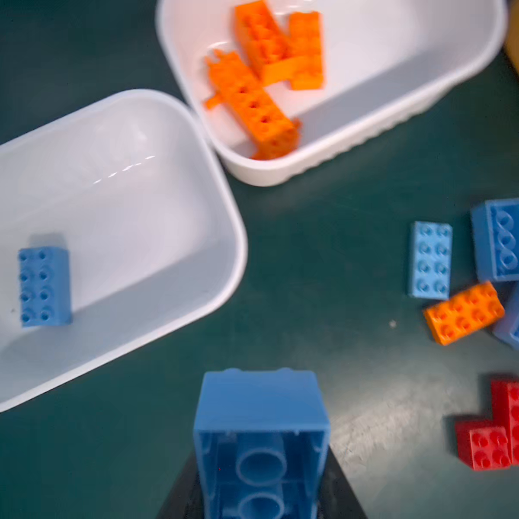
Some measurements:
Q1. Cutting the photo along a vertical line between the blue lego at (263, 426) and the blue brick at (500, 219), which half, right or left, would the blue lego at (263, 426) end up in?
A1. left

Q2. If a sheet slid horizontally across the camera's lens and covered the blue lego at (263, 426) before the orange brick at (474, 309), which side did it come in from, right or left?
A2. left

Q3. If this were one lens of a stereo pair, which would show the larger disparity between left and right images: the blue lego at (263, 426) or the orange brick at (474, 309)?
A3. the blue lego

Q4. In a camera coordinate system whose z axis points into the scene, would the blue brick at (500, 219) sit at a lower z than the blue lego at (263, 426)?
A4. no

